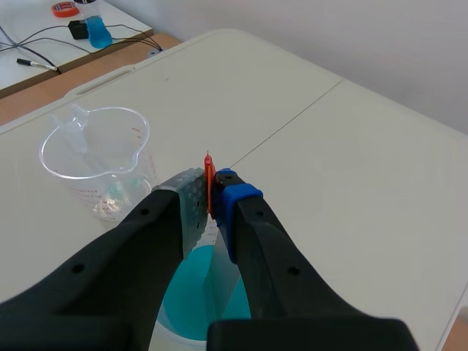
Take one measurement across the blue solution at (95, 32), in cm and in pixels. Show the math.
Real size ≈ 6.0 cm
Opposite edges: (88, 36), (105, 28)
Apparent size = √((105 − 88)² + (36 − 28)²) = 19 px
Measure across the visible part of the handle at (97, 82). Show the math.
Real size ≈ 11.9 cm
Opposite edges: (66, 96), (133, 66)
Apparent size = √((133 − 66)² + (96 − 66)²) = 73 px
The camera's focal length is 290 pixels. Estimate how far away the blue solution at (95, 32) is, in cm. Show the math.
Depth = focal length × real size / apparent size = 290 × 6.0 / 19 = 91.6 cm
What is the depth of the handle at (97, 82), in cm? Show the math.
Depth = focal length × real size / apparent size = 290 × 11.9 / 73 = 47.3 cm
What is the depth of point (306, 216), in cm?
30.4
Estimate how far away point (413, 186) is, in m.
0.328
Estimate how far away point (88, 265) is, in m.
0.064
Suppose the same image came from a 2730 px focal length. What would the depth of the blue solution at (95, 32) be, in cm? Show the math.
Depth = focal length × real size / apparent size = 2730 × 6.0 / 19 = 862.1 cm
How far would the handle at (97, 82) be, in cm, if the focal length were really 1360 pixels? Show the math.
Depth = focal length × real size / apparent size = 1360 × 11.9 / 73 = 221.7 cm
